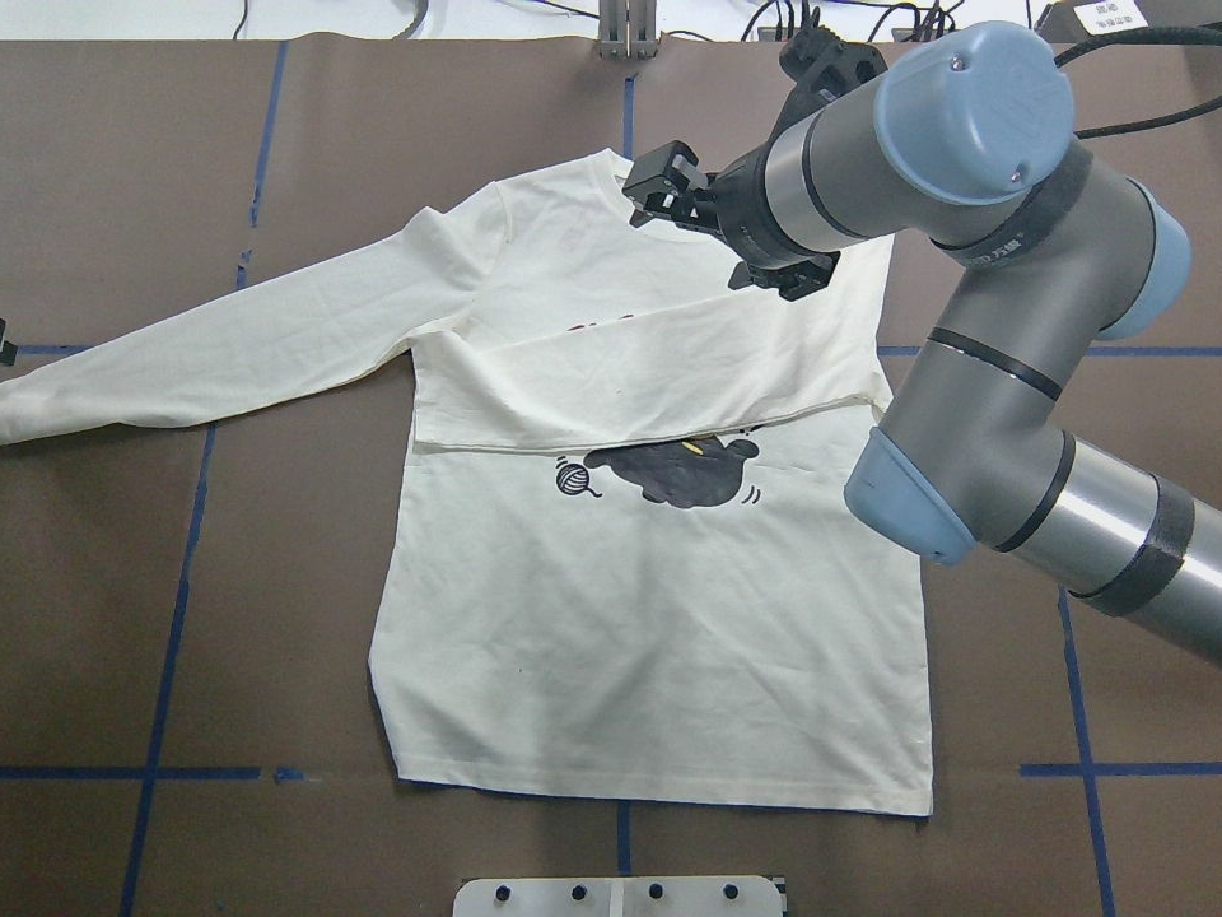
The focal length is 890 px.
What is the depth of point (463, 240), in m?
0.93
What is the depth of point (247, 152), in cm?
98.0
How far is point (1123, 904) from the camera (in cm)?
73.0
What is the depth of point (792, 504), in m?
0.83
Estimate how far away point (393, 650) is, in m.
0.78
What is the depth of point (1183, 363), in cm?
89.9
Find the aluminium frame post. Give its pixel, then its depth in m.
(626, 28), 0.990 m
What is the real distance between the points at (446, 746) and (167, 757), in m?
0.24
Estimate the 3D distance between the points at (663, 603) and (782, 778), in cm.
18.0
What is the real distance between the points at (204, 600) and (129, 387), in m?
0.24
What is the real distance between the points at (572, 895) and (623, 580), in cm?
26.2
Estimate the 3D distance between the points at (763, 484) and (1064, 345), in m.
0.42
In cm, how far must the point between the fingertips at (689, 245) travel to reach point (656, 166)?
10.6
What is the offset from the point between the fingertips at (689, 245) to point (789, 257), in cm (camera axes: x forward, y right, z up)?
-13.7, 5.5, -4.1
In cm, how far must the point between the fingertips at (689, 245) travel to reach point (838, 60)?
18.6
